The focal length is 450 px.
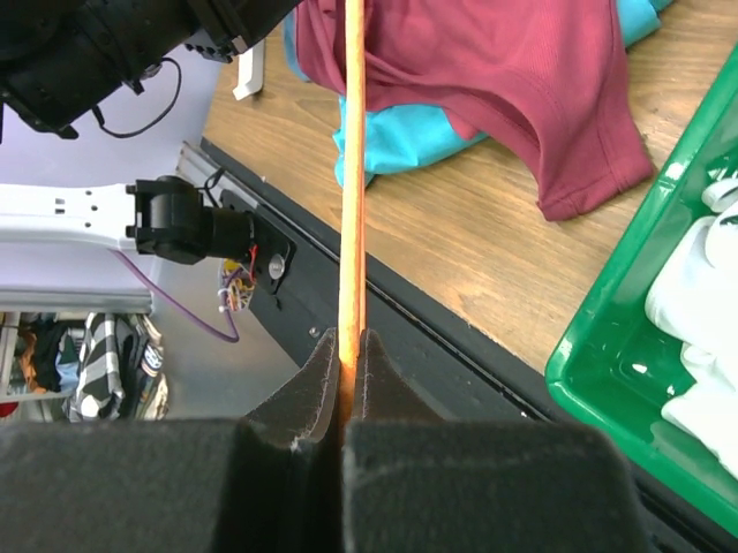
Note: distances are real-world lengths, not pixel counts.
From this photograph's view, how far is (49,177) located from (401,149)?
0.60 m

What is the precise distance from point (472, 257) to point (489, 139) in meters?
0.09

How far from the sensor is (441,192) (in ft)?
1.26

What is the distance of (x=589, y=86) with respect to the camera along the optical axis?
0.26 meters

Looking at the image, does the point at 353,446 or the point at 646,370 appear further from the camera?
the point at 646,370

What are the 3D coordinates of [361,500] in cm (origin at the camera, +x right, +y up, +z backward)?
(-0.1, -1.5, -3.0)

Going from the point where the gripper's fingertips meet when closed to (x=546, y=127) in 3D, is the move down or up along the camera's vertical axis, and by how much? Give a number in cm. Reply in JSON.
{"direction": "up", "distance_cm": 10.5}

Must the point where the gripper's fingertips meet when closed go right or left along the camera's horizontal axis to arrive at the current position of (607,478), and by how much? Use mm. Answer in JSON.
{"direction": "right", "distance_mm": 22}

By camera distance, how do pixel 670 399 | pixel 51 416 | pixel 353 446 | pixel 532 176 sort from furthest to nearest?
pixel 51 416 > pixel 532 176 > pixel 670 399 > pixel 353 446

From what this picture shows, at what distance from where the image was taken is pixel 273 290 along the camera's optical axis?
21.41 inches

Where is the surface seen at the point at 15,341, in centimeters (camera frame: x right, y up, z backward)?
(-166.9, -29.4, -209.3)

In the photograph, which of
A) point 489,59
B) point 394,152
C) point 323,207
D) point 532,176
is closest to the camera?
point 489,59

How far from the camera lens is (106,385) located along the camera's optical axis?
2.249 feet

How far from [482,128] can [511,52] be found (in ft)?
0.16

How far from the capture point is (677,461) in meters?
0.21

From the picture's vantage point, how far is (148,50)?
0.886 feet

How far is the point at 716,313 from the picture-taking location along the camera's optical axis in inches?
9.15

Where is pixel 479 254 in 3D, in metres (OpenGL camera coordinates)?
(0.084, 0.020, -0.355)

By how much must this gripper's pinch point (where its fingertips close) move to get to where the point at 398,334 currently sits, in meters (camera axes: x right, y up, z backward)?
(0.030, -0.031, -0.261)

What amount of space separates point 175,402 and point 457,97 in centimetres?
65.3

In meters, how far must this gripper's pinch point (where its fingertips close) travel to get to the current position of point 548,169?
0.19

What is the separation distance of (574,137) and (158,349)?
726 millimetres

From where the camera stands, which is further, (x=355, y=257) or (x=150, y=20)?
(x=150, y=20)

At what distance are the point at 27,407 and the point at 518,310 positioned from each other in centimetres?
285.6

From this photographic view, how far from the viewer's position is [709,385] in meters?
0.23

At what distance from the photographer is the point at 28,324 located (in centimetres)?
212.9

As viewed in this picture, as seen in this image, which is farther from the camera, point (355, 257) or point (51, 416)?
point (51, 416)
